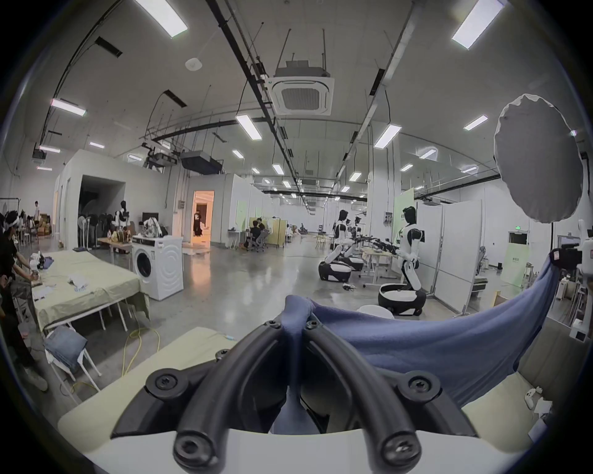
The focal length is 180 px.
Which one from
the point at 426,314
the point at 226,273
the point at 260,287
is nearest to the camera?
the point at 426,314

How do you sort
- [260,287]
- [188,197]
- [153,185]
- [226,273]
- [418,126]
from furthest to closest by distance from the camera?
[188,197] > [153,185] > [418,126] > [226,273] > [260,287]

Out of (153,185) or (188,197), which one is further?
(188,197)

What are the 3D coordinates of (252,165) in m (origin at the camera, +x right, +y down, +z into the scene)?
(-2.225, -3.652, 8.174)

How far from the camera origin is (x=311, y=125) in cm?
598.2

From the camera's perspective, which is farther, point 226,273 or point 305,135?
point 305,135

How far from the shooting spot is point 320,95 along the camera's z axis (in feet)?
7.206

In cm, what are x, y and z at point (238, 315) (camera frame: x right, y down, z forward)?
(-72.9, 97.8, 200.1)

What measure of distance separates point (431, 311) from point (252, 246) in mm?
6442

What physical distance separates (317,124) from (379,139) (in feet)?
10.676

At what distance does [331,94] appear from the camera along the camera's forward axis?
2.126 metres

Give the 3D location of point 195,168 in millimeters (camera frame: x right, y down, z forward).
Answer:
(-4034, -2755, 5894)

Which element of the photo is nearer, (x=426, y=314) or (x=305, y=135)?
(x=426, y=314)

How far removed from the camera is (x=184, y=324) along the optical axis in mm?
1505

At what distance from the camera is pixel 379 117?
4724 mm

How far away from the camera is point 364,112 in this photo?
464.9 centimetres

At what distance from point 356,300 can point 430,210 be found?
2.473 m

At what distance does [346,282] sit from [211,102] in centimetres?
678.9

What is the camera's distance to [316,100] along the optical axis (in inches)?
91.83

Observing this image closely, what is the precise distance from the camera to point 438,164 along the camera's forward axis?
6276 mm

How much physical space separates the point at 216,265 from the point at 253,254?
206.8cm

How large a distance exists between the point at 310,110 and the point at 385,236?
4.510 m

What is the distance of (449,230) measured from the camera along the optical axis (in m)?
2.371
